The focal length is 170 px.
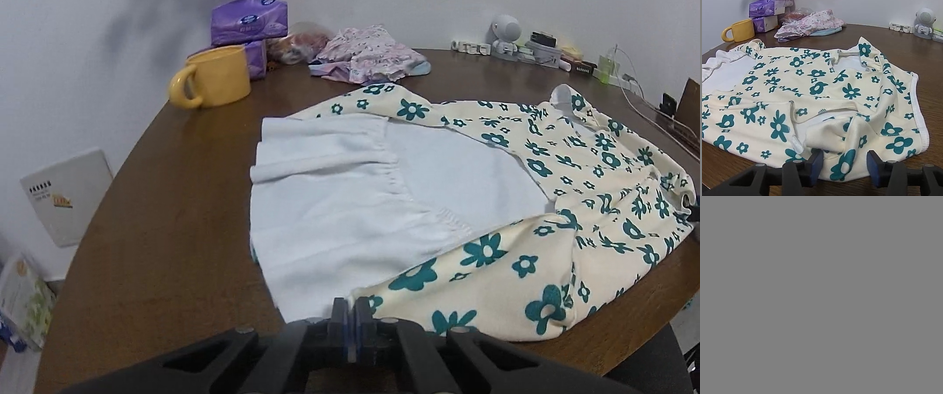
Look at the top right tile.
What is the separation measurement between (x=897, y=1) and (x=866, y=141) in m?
0.73

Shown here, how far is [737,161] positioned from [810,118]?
4.17 inches

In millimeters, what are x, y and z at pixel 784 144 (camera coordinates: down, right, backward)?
(50, -43, -186)

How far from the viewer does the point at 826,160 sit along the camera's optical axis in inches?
5.59

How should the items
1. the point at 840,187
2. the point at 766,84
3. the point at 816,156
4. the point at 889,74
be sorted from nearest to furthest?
the point at 816,156 < the point at 840,187 < the point at 889,74 < the point at 766,84

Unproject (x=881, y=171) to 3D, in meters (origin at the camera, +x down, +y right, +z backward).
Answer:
(0.042, 0.033, -0.088)

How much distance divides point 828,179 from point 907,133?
10.2 cm

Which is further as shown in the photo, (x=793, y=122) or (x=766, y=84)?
(x=766, y=84)

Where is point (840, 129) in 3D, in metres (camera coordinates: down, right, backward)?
(0.028, 0.016, -0.152)

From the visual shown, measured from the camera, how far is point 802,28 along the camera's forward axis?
1.867ft

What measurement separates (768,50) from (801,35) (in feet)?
0.56

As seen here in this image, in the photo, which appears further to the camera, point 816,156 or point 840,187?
point 840,187

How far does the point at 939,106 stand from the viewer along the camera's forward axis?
232mm

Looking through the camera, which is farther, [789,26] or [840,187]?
[789,26]

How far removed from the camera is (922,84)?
288mm

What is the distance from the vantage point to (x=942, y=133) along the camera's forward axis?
0.18m

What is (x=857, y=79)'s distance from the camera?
0.28 m

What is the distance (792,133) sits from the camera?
0.627 ft

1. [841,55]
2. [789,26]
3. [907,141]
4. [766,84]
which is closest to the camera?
[907,141]

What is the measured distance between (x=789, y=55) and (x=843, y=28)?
0.37 meters

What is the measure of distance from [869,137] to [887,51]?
347 millimetres

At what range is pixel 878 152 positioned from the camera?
147mm

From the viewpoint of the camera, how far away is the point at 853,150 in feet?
0.46
